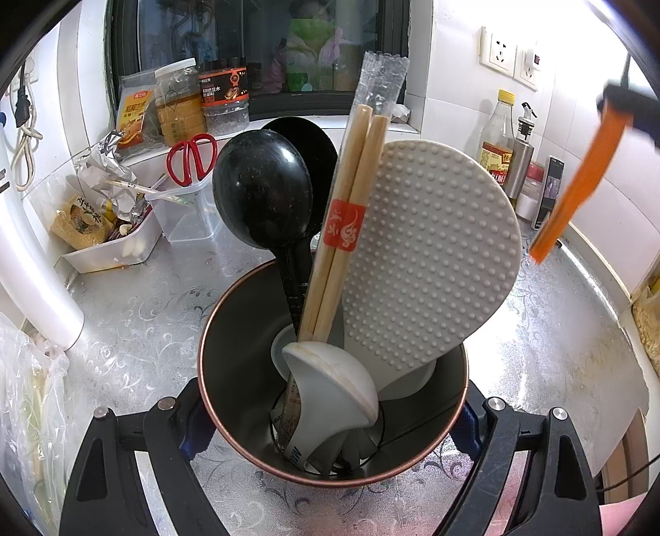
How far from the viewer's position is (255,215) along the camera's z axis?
0.246ft

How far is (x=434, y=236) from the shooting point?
0.217ft

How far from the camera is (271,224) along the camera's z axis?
7.7 centimetres

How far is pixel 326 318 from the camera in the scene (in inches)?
3.21

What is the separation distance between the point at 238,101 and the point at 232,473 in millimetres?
459

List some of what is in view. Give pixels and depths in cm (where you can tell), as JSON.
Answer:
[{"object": "white ceramic spoon", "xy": [330, 379]}, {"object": "orange handle", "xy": [578, 186]}, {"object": "copper-rimmed metal cup", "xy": [239, 351], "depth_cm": 10.5}, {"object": "counter", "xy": [557, 351]}, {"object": "white pipe", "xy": [37, 264]}, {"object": "white dimpled rice paddle", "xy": [429, 256], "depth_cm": 6.9}]

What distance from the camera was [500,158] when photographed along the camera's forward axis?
32.0cm

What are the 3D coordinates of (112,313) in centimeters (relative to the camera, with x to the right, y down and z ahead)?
(-27.6, 3.9, 23.5)

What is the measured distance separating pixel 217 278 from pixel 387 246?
254mm

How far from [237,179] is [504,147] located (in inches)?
17.62

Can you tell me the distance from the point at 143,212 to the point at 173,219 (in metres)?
0.083

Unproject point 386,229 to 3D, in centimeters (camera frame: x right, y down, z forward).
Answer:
(1.8, -1.6, 7.4)

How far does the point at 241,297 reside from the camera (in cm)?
10.1

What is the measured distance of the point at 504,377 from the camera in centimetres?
19.4

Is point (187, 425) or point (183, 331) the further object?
point (183, 331)

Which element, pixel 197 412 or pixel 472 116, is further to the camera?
pixel 472 116

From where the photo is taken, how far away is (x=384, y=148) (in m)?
0.067

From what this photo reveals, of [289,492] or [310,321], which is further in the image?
[289,492]
